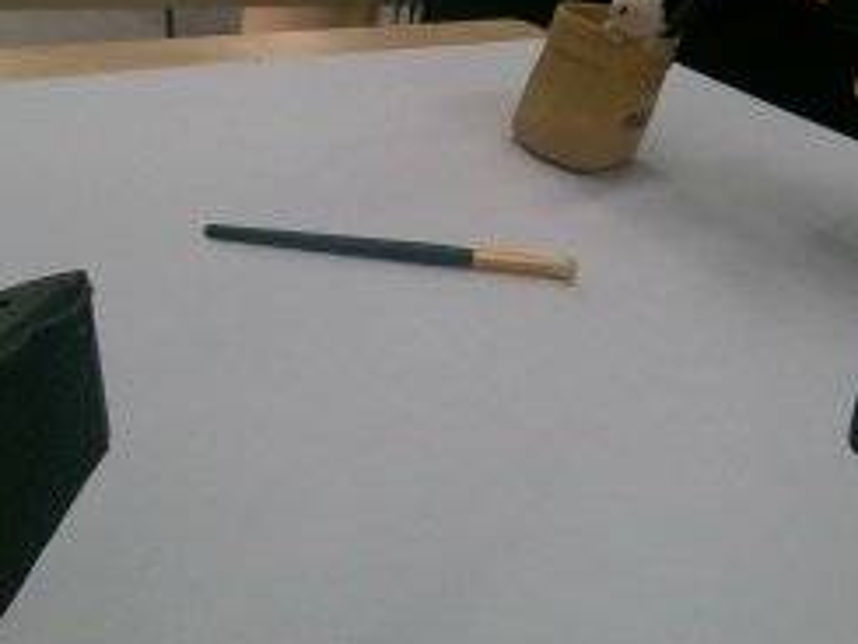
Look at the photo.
[INFO] the cup est. width: 0.070 m
[INFO] the cup z distance from camera: 0.408 m
